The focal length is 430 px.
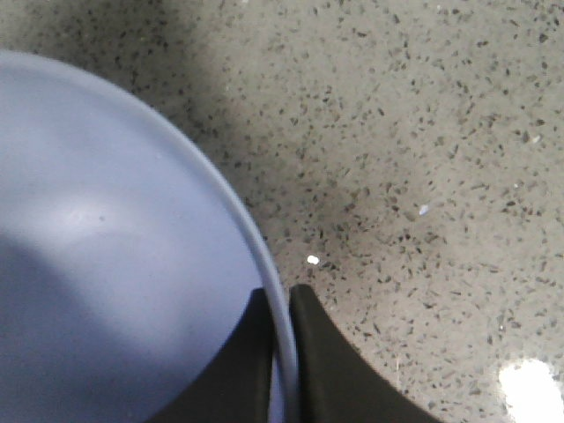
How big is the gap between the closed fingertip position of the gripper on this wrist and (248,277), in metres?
0.023

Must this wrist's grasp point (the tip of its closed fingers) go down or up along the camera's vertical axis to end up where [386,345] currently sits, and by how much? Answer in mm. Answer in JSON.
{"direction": "down", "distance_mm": 18}

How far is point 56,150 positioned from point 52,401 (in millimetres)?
92

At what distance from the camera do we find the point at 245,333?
0.291 feet

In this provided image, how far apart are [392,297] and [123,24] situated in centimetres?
14.3

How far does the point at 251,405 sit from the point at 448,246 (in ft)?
0.346

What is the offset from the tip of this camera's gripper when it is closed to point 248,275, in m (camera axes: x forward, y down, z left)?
(0.018, -0.009, 0.012)

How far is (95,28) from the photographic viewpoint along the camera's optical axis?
0.555 feet

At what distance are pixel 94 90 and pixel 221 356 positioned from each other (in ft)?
0.255

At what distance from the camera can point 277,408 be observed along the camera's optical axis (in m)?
0.100

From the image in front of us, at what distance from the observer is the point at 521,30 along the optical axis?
0.149 m

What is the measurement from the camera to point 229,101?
0.161m

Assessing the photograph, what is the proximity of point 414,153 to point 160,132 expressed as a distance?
8.6 cm

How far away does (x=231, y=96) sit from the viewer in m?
0.161

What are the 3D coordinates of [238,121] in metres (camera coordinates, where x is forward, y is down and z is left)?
(0.160, -0.030, 0.017)

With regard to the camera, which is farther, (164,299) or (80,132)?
(164,299)

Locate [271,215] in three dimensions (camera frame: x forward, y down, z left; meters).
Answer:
(0.157, 0.005, 0.005)

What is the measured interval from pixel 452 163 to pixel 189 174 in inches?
3.51

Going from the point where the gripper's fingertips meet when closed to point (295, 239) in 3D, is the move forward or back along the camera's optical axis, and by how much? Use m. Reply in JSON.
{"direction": "forward", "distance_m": 0.039}

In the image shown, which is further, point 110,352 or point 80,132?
point 110,352

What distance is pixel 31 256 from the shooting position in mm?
155

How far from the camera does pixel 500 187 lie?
0.485 feet

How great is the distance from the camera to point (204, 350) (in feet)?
0.482

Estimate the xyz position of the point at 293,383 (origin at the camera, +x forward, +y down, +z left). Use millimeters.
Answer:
(88, 37, -2)
